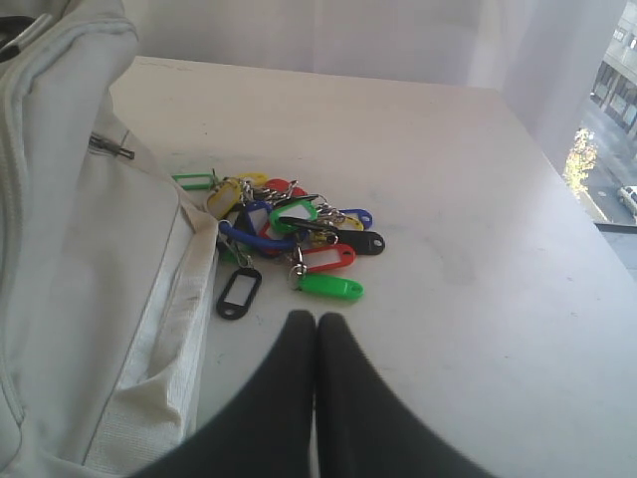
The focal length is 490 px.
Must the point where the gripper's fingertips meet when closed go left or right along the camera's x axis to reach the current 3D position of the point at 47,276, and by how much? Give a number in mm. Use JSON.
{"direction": "left", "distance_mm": 114}

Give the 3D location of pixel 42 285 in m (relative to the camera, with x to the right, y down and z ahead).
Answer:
(-0.114, 0.028, 0.206)

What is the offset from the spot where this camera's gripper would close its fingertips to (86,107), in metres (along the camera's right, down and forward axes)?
(-0.093, -0.077, 0.080)

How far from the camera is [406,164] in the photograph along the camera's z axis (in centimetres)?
51.3

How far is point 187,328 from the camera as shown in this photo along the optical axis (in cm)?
26.7

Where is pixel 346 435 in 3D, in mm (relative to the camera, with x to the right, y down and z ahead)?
(4, 30, 69)

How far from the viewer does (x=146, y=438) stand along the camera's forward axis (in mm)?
225

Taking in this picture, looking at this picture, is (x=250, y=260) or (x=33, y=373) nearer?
(x=33, y=373)

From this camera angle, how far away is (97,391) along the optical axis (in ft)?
0.752

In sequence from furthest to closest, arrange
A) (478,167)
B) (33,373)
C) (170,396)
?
(478,167), (170,396), (33,373)

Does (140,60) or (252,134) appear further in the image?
(140,60)

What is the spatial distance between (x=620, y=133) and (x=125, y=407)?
2.379m

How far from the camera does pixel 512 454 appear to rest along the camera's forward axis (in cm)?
26.7

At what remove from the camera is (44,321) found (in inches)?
8.82

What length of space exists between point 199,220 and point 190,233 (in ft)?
0.047

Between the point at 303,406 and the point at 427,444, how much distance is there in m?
0.020

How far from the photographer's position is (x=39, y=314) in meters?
0.210

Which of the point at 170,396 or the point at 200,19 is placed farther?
the point at 200,19

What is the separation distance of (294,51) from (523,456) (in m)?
0.623

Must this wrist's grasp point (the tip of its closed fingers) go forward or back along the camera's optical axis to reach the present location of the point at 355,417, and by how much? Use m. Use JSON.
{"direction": "back", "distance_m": 0.046}

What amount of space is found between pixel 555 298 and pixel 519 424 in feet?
0.396

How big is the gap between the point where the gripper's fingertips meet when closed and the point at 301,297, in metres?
0.230

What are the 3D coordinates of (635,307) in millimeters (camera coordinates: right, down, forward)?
(234, 66, 365)

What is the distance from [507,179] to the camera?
1.646ft

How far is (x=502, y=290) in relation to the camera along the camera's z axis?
1.213 feet

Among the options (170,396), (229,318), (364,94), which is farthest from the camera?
(364,94)

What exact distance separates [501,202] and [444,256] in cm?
11.0
